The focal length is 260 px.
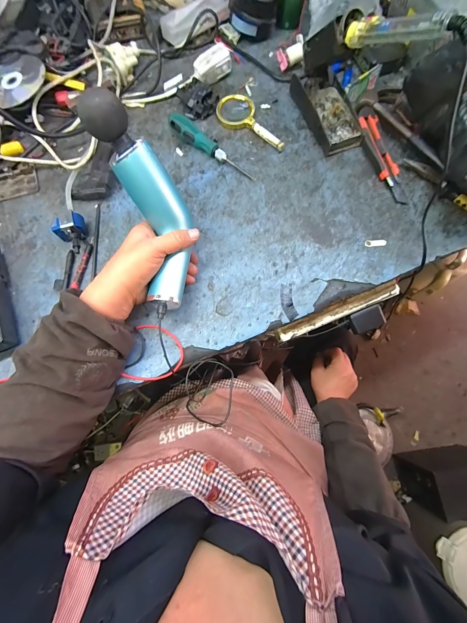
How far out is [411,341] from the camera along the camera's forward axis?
3.931 feet

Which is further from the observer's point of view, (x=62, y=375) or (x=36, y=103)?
(x=36, y=103)

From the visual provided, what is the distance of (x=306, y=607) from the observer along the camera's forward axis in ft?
0.558

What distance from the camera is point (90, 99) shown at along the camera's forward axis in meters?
0.270

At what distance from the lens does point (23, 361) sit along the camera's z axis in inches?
12.12

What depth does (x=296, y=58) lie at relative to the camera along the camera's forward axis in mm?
498

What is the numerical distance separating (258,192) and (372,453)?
0.493 meters

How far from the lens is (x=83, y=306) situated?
0.978ft

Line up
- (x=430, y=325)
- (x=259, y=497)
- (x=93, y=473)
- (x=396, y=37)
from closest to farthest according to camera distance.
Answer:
(x=259, y=497) → (x=93, y=473) → (x=396, y=37) → (x=430, y=325)

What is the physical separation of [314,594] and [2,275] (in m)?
0.525

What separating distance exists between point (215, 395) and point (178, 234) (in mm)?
259

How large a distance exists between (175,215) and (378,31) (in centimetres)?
34.8

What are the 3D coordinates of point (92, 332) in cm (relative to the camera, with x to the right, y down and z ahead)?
(-16.3, 2.5, 30.6)

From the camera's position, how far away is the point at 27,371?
0.966ft

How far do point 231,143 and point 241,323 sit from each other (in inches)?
13.10

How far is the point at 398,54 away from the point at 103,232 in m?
0.633

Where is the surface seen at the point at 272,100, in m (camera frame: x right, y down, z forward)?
(0.074, -0.403, 0.503)

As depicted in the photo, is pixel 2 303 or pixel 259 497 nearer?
pixel 259 497

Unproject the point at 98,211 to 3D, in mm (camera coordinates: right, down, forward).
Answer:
(-227, -169, 444)

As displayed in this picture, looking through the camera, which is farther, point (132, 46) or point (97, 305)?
point (132, 46)

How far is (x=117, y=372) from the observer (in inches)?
13.87

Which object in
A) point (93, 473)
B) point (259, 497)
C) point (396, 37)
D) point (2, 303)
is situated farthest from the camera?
point (2, 303)

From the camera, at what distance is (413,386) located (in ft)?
3.786
